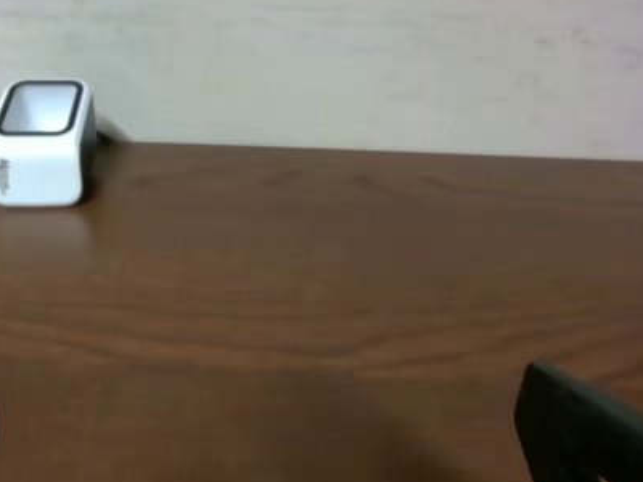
Input: Tell me which of the spot at <47, 132> and the plain pale wall at pixel <380, 37> sits nearer to the lens.
Output: The spot at <47, 132>.
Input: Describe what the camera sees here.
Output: A brown wooden surface fills most of the view, with a pale wall or backdrop behind it. A small white object with a dark-rimmed, rounded square on it sits at the far left edge. A dark shape, probably part of the gripper, pokes in at the lower right.
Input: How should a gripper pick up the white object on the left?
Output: Gently, by its opposite sides.
Input: Is the spot at <58, 341> at less than 51 centimetres from the camera? Answer yes or no.
Output: Yes.
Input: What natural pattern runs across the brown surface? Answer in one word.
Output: Woodgrain
